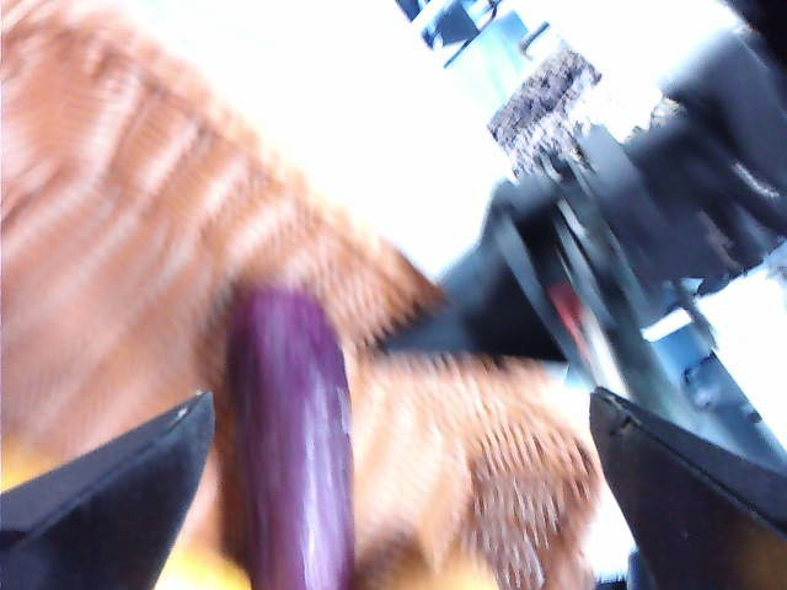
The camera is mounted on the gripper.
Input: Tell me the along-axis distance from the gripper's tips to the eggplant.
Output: Roughly 6.9 centimetres
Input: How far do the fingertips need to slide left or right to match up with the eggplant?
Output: 4.2 centimetres to the left
